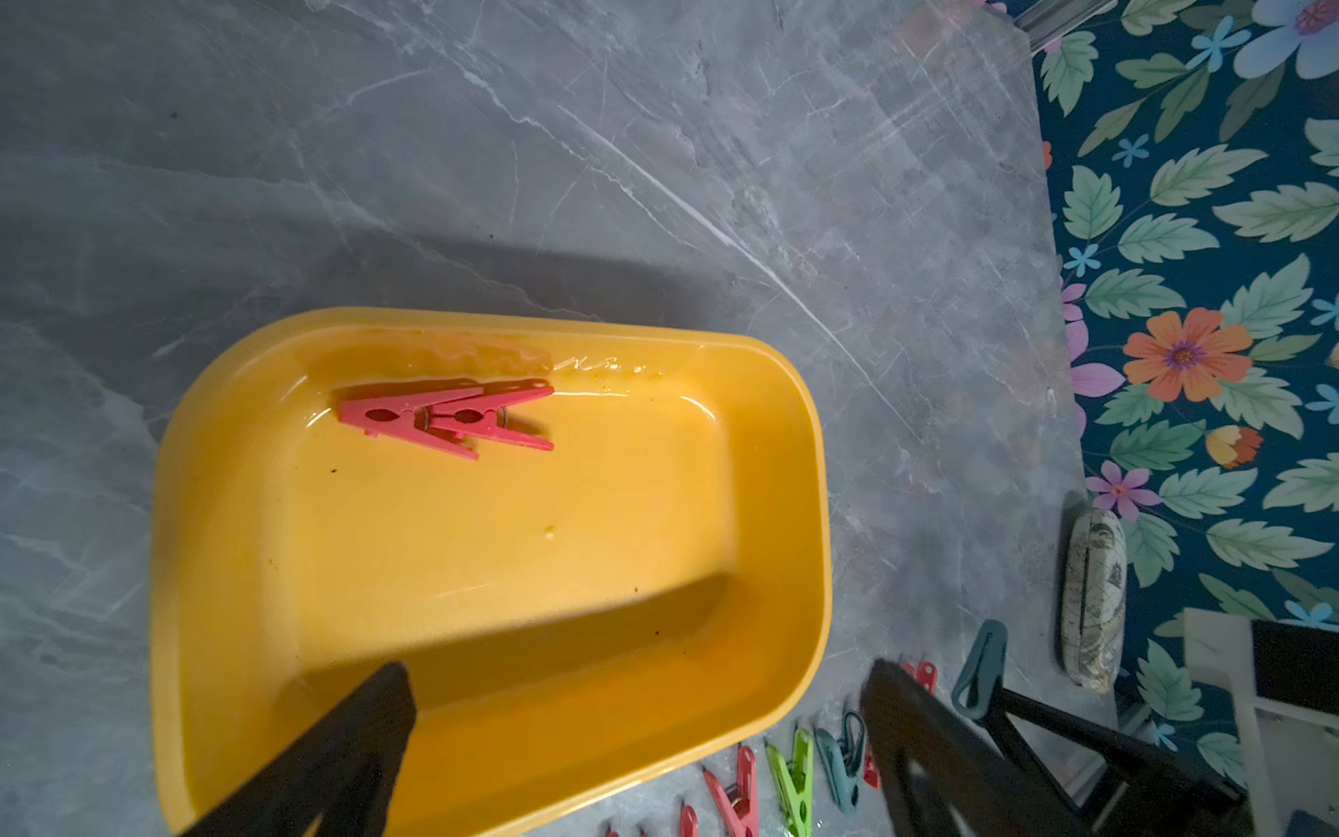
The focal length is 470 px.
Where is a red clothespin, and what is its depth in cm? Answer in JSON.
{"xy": [462, 413], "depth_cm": 20.7}
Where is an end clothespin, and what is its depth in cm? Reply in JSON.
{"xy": [792, 774], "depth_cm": 28.8}
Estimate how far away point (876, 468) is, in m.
0.348
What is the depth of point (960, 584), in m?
0.385
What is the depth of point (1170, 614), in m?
0.502
